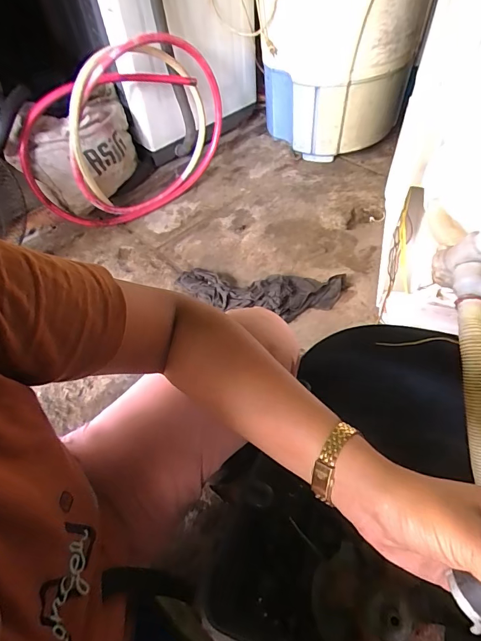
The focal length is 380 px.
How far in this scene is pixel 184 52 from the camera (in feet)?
3.480

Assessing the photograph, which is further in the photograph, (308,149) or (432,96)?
(308,149)

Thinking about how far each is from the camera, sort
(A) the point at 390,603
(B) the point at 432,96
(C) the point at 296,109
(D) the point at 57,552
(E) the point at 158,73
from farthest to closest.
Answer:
(C) the point at 296,109 → (E) the point at 158,73 → (B) the point at 432,96 → (A) the point at 390,603 → (D) the point at 57,552

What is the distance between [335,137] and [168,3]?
664 millimetres

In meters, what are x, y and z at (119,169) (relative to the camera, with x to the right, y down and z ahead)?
(-0.385, -0.478, 1.209)

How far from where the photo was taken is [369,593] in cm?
50.3

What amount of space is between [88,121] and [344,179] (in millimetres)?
859

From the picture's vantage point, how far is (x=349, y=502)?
0.850ft

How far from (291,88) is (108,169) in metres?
0.645

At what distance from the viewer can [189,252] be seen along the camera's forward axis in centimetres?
118.6

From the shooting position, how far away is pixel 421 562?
24.6 centimetres

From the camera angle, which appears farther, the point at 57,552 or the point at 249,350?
the point at 249,350

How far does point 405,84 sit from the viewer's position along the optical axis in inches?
49.32

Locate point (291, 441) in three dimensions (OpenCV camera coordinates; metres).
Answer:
(0.038, 0.091, 0.285)

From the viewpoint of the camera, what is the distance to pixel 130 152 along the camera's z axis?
126.5 centimetres

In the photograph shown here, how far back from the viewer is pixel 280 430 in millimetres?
289

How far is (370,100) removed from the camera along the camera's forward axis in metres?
1.244

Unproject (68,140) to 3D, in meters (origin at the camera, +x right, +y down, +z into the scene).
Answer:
(-0.482, -0.505, 1.065)

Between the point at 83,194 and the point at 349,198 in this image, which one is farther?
the point at 349,198

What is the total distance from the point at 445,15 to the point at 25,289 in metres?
1.070

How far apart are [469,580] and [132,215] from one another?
4.192ft

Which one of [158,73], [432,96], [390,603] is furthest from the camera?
[158,73]

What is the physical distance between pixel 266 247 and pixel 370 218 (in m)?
0.372
